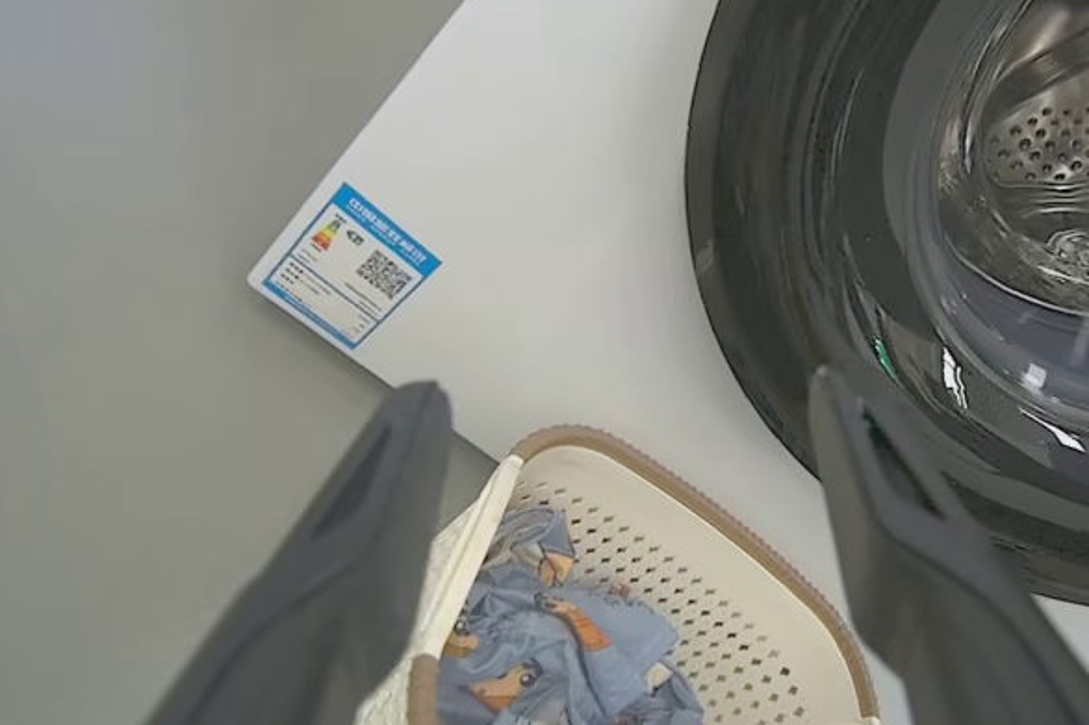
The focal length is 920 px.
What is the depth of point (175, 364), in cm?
48.4
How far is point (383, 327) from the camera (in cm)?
51.5
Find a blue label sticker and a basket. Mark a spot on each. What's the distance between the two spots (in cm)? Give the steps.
Blue label sticker: pixel (349, 271), depth ≈ 49.5 cm
Basket: pixel (770, 661), depth ≈ 55.2 cm
Gap across the image ≈ 33.3 cm
Depth gap = 55.2 − 49.5 = 5.7 cm
Total distance = √(gap across the image² + depth gap²) = √(33.3² + 5.7²) = 33.8 cm
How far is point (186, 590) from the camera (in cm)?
43.2
